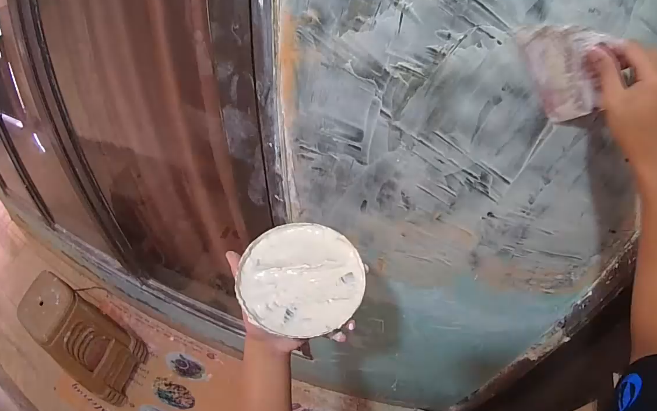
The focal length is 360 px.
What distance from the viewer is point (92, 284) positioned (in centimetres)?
182.5

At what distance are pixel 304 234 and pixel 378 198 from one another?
148 mm

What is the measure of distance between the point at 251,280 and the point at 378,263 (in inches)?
11.62

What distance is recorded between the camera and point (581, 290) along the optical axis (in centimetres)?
53.5

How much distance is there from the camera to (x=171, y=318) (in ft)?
4.687

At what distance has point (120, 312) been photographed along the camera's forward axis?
1649 millimetres

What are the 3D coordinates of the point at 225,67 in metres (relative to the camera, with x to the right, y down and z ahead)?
(-0.155, -0.194, 0.477)

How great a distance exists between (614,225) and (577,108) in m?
0.238

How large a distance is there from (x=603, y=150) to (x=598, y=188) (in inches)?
2.69

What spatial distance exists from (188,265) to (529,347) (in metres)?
1.559

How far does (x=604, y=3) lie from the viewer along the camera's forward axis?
9.35 inches

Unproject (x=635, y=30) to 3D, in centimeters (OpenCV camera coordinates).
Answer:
(31.6, -18.0, 23.6)

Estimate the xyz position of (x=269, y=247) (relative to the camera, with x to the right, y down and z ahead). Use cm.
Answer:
(-7.5, 5.3, 44.9)

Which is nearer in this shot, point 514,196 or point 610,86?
point 610,86

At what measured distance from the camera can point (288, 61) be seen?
0.426 meters

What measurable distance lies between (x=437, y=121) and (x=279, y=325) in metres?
0.307

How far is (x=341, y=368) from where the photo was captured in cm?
116.4

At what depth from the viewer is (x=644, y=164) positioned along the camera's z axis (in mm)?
223

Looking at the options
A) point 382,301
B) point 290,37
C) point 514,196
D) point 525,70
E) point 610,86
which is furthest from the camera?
point 382,301

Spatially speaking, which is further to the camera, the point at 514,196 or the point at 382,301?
the point at 382,301

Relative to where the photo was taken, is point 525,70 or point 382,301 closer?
point 525,70

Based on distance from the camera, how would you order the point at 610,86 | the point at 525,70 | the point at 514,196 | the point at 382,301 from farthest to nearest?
the point at 382,301 > the point at 514,196 > the point at 525,70 > the point at 610,86

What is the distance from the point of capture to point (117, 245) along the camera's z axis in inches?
45.57
